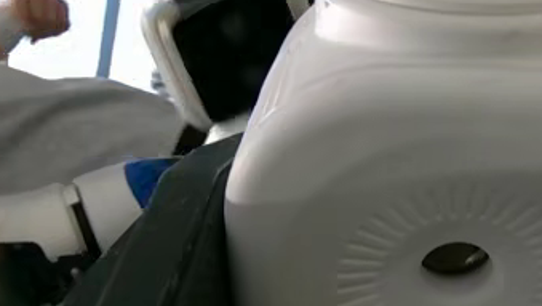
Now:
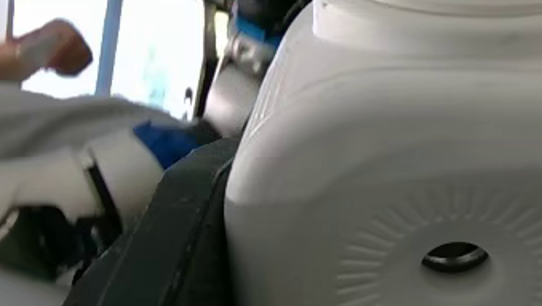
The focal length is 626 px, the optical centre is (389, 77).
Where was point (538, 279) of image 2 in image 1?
on the gripper
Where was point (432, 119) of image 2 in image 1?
moved
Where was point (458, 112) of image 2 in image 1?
moved
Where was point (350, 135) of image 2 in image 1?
moved
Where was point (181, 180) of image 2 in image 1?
on the gripper
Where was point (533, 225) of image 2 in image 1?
on the gripper
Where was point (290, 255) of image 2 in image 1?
on the gripper
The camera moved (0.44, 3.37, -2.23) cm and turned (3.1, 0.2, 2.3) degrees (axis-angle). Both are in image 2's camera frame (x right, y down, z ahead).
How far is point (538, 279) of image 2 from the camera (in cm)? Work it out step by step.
Match in image 1: it moves with the camera, so can't triangulate
Depth by eye ≈ 7.7 cm
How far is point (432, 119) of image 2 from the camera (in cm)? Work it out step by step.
Match in image 1: it moved, so can't triangulate
Depth by eye ≈ 6.6 cm
